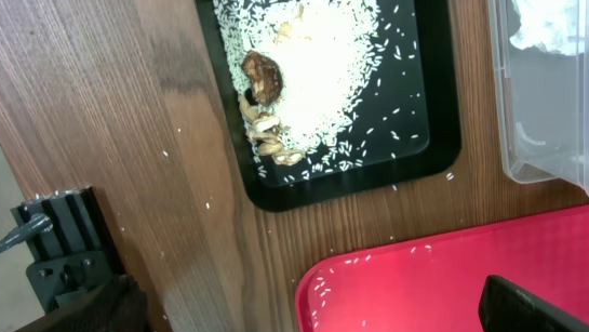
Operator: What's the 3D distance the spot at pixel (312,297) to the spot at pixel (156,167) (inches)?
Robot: 8.0 inches
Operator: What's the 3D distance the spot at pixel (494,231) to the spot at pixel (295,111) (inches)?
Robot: 9.8 inches
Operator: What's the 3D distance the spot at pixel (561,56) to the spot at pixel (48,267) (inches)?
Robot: 19.9 inches
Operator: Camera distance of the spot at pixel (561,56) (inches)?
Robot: 12.5 inches
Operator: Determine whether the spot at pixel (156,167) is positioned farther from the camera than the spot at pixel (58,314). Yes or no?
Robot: Yes
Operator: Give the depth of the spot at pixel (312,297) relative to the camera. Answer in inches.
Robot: 14.4 inches
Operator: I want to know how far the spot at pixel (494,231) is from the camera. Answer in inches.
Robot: 14.3 inches
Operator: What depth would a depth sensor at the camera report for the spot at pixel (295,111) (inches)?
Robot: 12.5 inches
